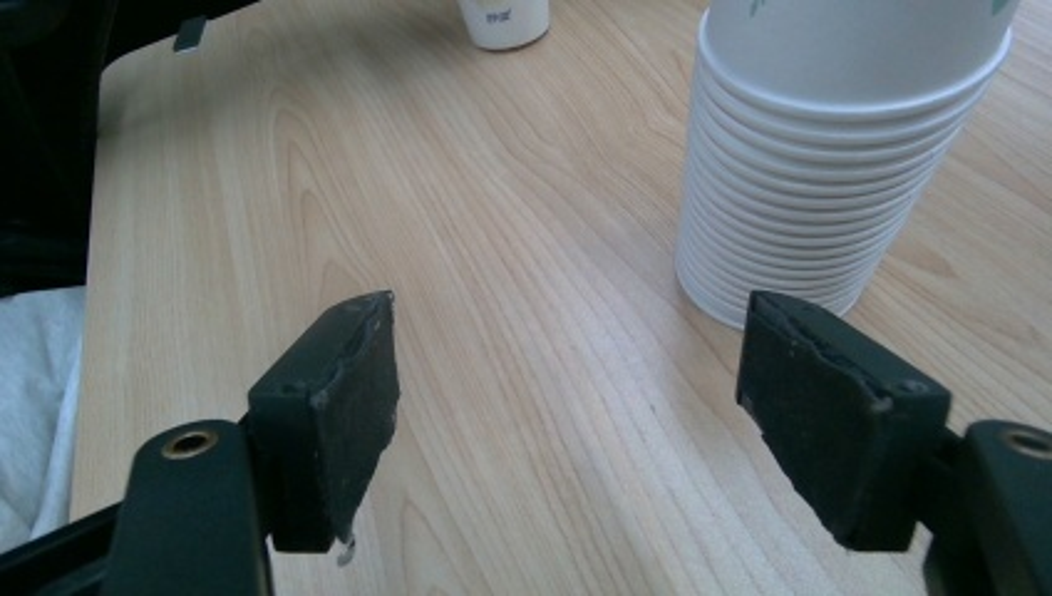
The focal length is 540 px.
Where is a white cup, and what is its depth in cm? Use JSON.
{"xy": [517, 26], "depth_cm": 32.7}
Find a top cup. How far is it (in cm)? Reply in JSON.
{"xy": [837, 53], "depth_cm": 11.8}
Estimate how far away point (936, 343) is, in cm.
19.3
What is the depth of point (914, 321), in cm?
19.9
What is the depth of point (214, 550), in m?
0.050
